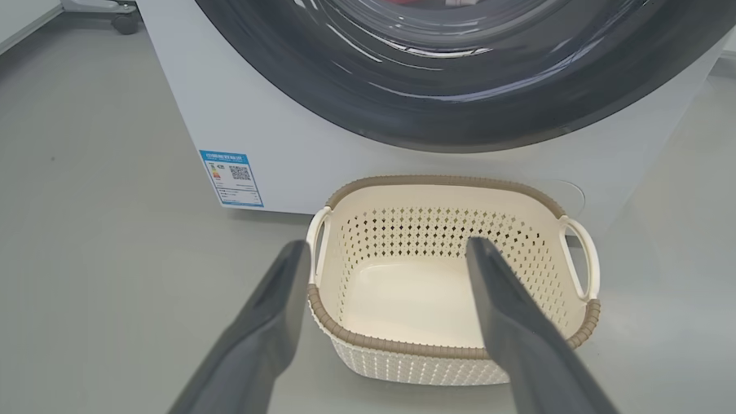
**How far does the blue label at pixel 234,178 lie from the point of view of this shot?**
0.576 metres.

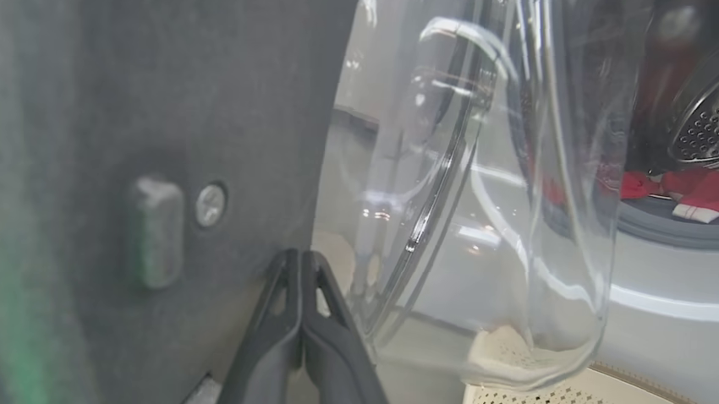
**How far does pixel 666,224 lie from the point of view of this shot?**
0.464 metres.

